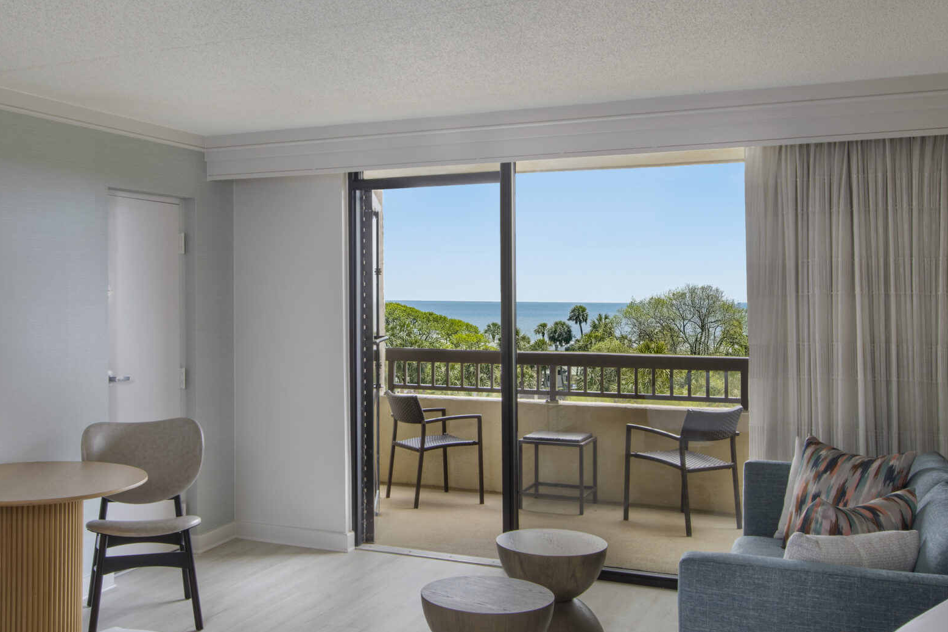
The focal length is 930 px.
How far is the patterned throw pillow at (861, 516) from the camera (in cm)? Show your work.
Edges: (794, 516), (915, 510)
Physical size ~ 40.0 cm
Size in the image = sqrt((915 - 794)**2 + (516 - 510)**2) = 121 px
Depth = focal length * physical size / size in the image = 930 * 40.0 / 121 = 307.4 cm
